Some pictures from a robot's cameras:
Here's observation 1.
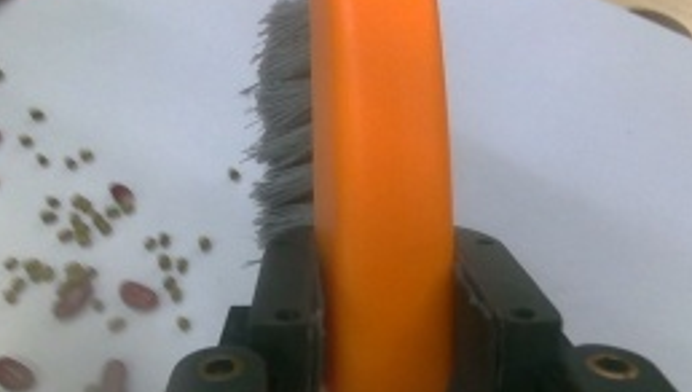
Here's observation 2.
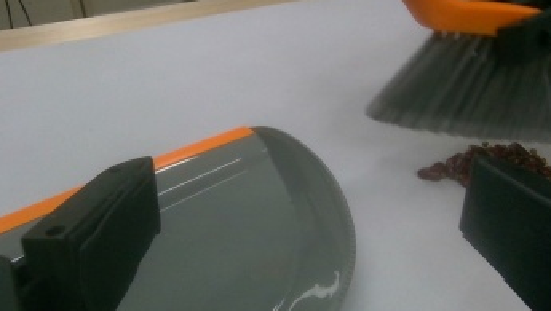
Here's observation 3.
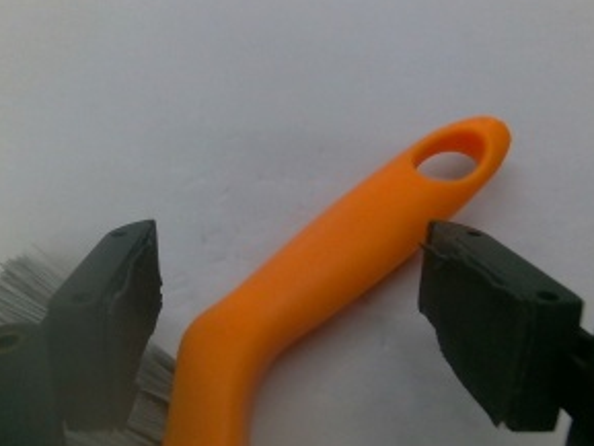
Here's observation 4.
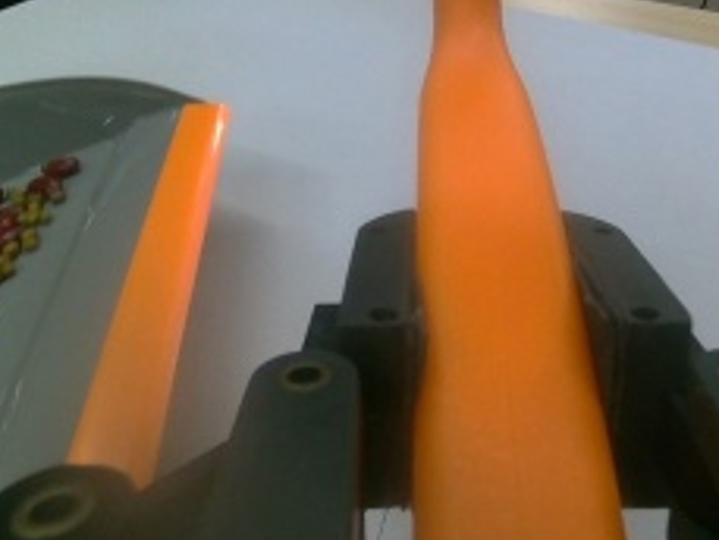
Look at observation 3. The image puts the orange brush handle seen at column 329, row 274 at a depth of 9.7 cm.
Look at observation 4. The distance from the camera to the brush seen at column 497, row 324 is 8.4 cm.
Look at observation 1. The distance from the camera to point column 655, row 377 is 6.6 cm.
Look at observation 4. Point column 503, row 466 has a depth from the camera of 7.2 cm.
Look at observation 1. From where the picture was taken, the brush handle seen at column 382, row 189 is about 8.4 cm away.
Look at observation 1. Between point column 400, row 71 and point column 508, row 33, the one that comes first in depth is point column 400, row 71.
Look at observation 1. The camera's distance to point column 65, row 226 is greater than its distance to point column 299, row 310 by 15.0 cm.
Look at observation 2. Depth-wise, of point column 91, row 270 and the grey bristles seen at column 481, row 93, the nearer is point column 91, row 270.
